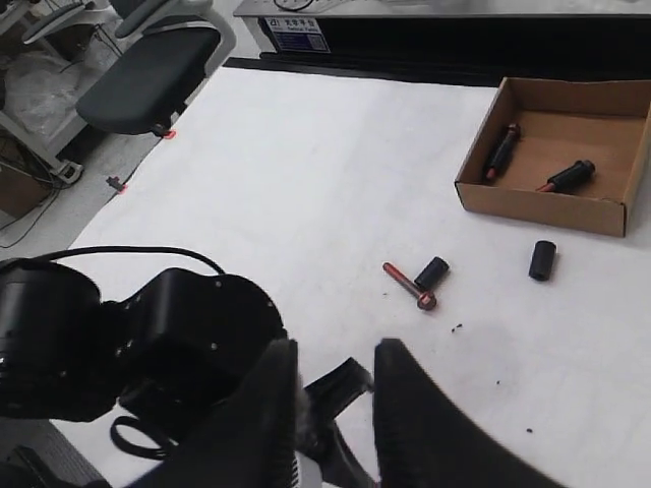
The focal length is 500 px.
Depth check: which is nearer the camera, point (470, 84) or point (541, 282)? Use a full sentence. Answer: Of point (470, 84) and point (541, 282), the lower depth value goes to point (541, 282).
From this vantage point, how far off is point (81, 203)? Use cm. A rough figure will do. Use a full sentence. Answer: The distance between the camera and point (81, 203) comes out to 215 cm.
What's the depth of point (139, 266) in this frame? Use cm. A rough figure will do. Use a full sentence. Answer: The range from the camera to point (139, 266) is 69 cm.
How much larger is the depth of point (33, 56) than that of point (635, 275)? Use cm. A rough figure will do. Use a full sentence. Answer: Taking point (635, 275) as the reference, point (33, 56) is farther away by 186 cm.
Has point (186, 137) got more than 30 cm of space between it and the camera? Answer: yes
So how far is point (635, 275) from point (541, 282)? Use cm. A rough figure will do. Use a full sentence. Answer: Between point (635, 275) and point (541, 282), the distance is 7 cm.
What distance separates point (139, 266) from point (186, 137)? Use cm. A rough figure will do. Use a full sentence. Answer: The segment joining point (139, 266) and point (186, 137) has a length of 24 cm.
